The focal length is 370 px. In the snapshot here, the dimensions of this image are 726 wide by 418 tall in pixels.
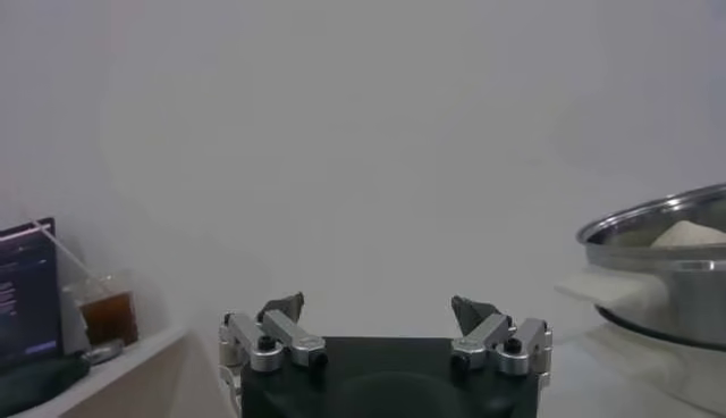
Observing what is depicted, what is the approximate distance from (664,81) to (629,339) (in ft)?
1.658

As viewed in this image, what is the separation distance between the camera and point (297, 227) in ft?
2.170

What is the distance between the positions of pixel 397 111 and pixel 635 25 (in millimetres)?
415

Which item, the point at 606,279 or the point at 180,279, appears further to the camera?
the point at 180,279

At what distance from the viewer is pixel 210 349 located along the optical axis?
26.94 inches

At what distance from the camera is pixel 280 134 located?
652 millimetres

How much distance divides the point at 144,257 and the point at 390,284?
1.479 ft

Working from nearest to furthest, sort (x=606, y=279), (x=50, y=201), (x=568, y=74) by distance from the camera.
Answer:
(x=606, y=279), (x=568, y=74), (x=50, y=201)

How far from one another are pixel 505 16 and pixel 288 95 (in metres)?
0.391

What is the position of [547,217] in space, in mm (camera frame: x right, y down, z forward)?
(312, 12, 635)

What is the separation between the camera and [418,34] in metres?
0.631

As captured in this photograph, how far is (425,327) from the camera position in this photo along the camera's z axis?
0.663m

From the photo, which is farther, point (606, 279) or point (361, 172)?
point (361, 172)

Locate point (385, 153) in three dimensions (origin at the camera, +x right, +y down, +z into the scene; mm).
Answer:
(35, -97, 645)

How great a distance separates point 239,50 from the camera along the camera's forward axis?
64.7cm

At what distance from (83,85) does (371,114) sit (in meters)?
0.521

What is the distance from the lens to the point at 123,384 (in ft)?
2.269

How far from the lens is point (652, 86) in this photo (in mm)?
609

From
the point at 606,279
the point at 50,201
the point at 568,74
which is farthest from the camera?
the point at 50,201

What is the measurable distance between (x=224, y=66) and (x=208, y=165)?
17.5cm

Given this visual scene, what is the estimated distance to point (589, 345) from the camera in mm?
354

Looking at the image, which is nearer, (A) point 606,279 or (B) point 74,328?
(A) point 606,279

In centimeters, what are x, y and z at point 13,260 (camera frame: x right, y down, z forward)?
(-60.7, 8.6, 63.8)
